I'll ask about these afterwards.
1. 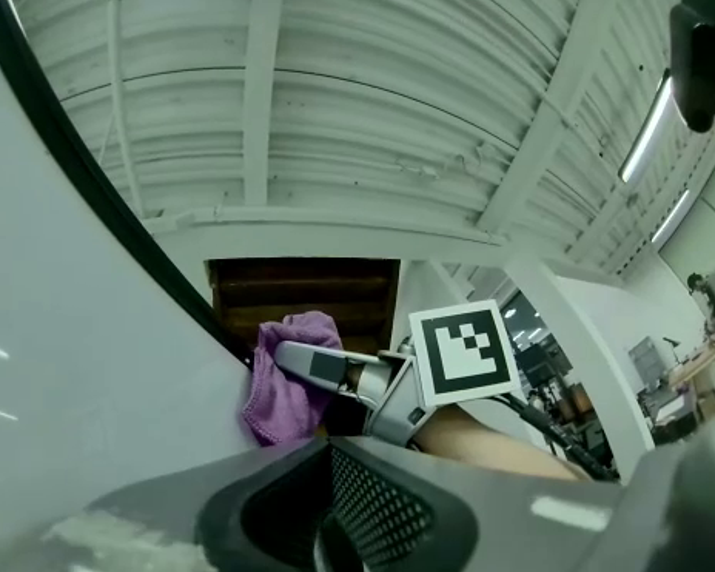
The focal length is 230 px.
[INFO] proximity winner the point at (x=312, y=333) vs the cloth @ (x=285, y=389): cloth @ (x=285, y=389)
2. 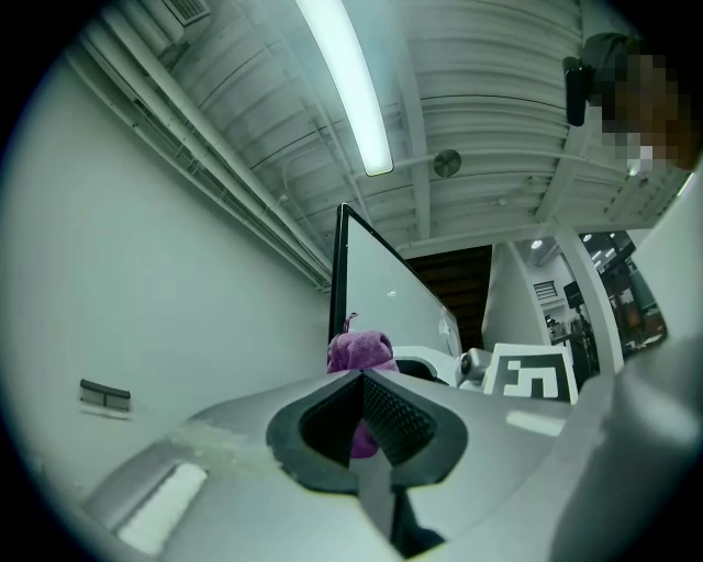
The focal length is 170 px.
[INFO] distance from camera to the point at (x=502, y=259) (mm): 1871
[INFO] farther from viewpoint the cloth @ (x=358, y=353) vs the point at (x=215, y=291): point at (x=215, y=291)
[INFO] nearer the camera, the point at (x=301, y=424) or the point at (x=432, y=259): point at (x=301, y=424)
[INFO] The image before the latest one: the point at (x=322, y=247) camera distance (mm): 1271
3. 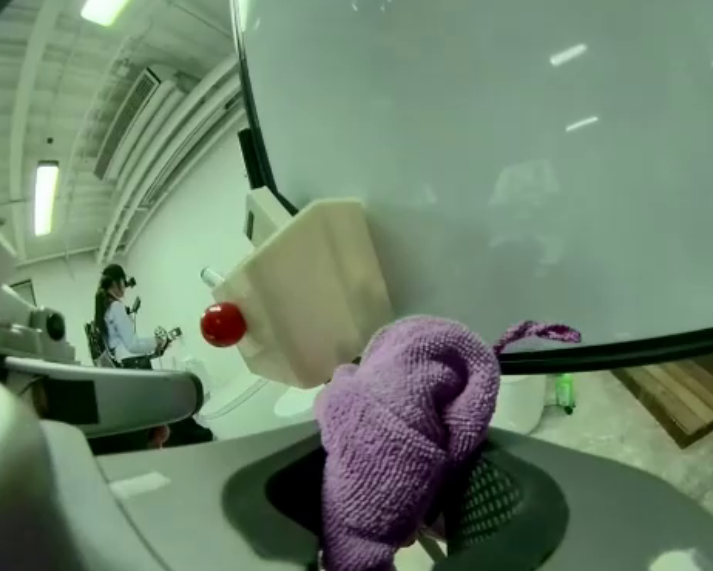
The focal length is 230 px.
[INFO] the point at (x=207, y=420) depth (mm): 1267
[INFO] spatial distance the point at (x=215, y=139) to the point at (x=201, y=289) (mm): 1530
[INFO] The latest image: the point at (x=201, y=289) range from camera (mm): 2460
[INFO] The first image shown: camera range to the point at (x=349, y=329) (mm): 1708
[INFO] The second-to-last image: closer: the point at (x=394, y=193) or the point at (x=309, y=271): point at (x=394, y=193)
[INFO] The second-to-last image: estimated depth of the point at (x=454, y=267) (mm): 2244
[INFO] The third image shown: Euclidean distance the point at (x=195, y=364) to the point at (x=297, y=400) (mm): 1676
